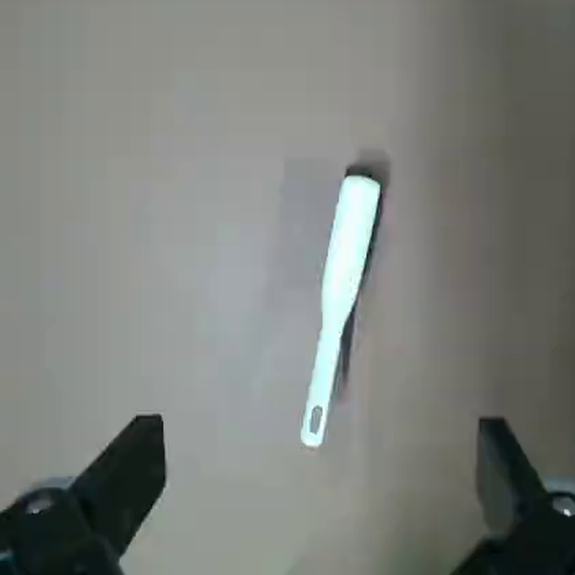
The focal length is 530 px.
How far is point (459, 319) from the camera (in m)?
0.601
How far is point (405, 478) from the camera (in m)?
0.638
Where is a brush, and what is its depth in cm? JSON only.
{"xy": [339, 287], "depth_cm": 56.2}
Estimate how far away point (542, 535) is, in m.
0.089
